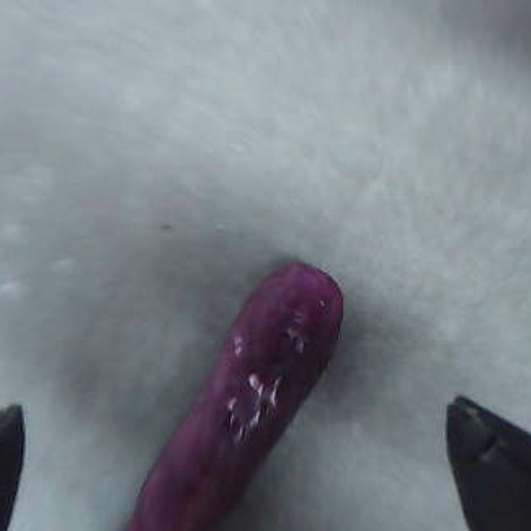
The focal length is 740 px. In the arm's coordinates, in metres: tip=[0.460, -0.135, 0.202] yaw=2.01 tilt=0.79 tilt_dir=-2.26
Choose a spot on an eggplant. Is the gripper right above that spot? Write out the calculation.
Eggplant: pixel (242, 415)
Where the gripper would land: (424, 485)
Error right in the picture ≈ -0.061 m
Error up in the picture ≈ 0.025 m
Picture right, in the arm's axes = (cos(yaw), sin(yaw)) = (cos(2.01), sin(2.01)) = (-0.425, 0.905)
Picture up, in the arm's axes = (-sin(yaw), cos(yaw)) = (-0.905, -0.425)
Move = error right * picture right + error up * picture up = -0.061 * (-0.425, 0.905) + 0.025 * (-0.905, -0.425) = (0.003, -0.066) m
New position = tip + move = (0.460, -0.135) + (0.003, -0.066) = (0.463, -0.201) m
Length of the move = sqrt(0.003^2 + (-0.066)^2) = 0.066 m
Lined up (within 0.02 m)? 0.066 >= 0.02, so no
